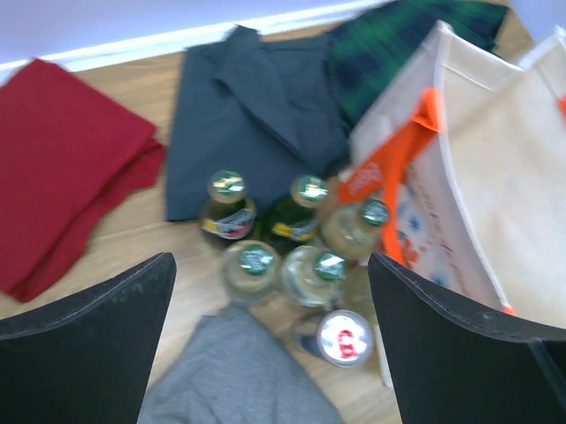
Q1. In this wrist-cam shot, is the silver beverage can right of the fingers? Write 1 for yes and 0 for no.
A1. 1

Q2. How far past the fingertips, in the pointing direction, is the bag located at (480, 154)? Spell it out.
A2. twenty-six centimetres

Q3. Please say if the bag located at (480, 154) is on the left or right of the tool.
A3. right

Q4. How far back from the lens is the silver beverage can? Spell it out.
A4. thirty-three centimetres

